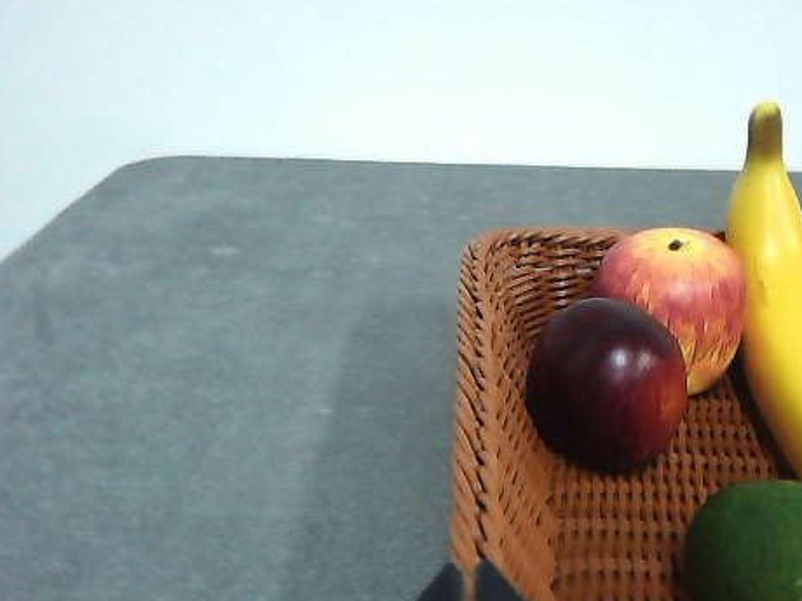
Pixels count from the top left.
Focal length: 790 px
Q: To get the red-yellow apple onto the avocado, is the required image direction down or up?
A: Down
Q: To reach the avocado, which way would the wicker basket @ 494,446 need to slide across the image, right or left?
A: Right
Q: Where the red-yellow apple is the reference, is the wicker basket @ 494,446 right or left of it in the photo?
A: Left
